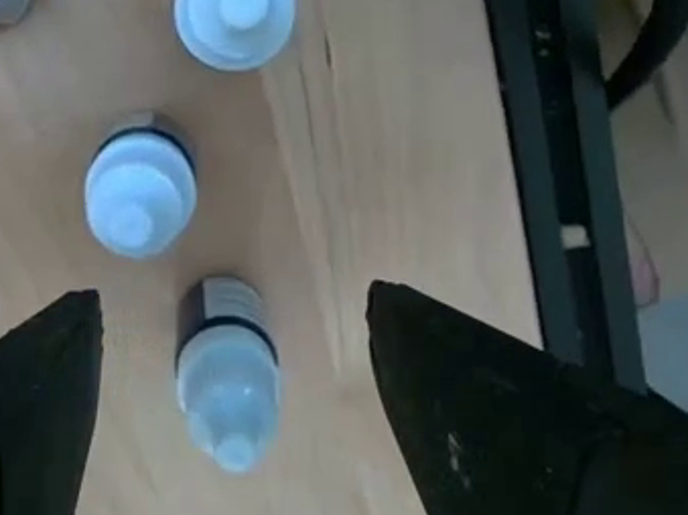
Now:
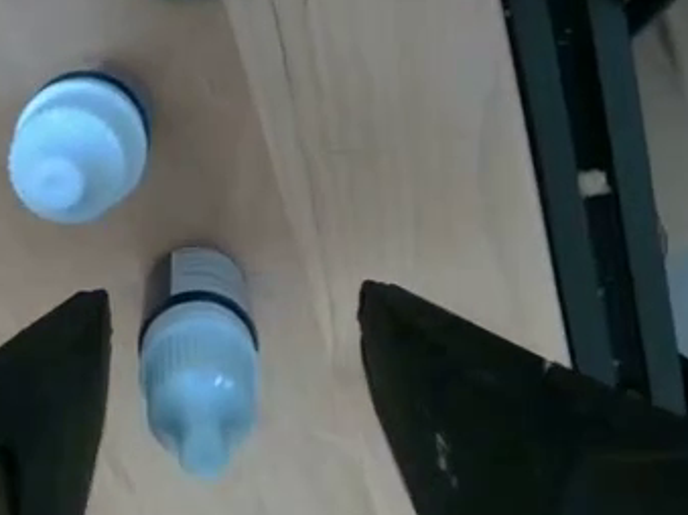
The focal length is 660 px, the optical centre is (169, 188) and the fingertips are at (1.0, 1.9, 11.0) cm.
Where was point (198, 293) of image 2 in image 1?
[228, 318]
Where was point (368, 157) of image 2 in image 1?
[378, 206]
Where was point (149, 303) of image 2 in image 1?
[184, 324]
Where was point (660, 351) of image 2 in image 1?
[630, 384]
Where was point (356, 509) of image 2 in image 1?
[355, 514]
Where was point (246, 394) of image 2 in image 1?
[269, 404]
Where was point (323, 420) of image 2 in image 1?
[329, 432]
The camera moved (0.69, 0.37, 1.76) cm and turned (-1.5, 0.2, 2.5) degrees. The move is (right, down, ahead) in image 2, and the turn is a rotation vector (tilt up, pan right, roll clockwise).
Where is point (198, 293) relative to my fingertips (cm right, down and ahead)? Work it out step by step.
Same point in image 1: (228, 318)
Lens distortion: small
With the camera's turn undone = (228, 318) rotated by (1.5, -0.2, -2.5) degrees = (231, 297)
Parallax in x = 231 − 198 = 33 px
Pixels from centre = 231 − 169 = 62 px
Depth = (focal length × move right − pixels from centre × move ahead) / parallax = (660 × 0.69 − 62 × 1.76) / 33 = (455.4 − 109.12) / 33 = 346.28 / 33 = 10.5 cm
Right of the camera = (x − centre x) × depth / focal length = (198 − 169) × 10.5 / 660 = 0.5 cm
Down from the camera = (y − centre y) × depth / focal length = (293 − 188) × 10.5 / 660 = 1.7 cm
From the fingertips = (right, down, depth) − fingertips = (0.5, 1.7, 10.5) − (1.0, 1.9, 11.0) = (-0.5, -0.2, -0.5) cm
If I closed now, would that point be between the fingertips? yes
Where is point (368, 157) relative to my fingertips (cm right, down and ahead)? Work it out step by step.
Same point in image 1: (378, 206)
Lens distortion: small
With the camera's turn undone = (378, 206) rotated by (1.5, -0.2, -2.5) degrees = (376, 180)
Parallax in y = 180 − 157 = 23 px
Pixels from centre = 180 − 188 = -8 px
Depth = (focal length × move down − pixels from centre × move ahead) / parallax = (660 × 0.37 − (-8) × 1.76) / 23 = (244.2 − (-14.08)) / 23 = 258.28 / 23 = 11.2 cm
Right of the camera = (x − centre x) × depth / focal length = (368 − 169) × 11.2 / 660 = 3.4 cm
Down from the camera = (y − centre y) × depth / focal length = (157 − 188) × 11.2 / 660 = -0.5 cm
From the fingertips = (right, down, depth) − fingertips = (3.4, -0.5, 11.2) − (1.0, 1.9, 11.0) = (2.4, -2.4, 0.2) cm
If I closed now, would that point be between the fingertips? no
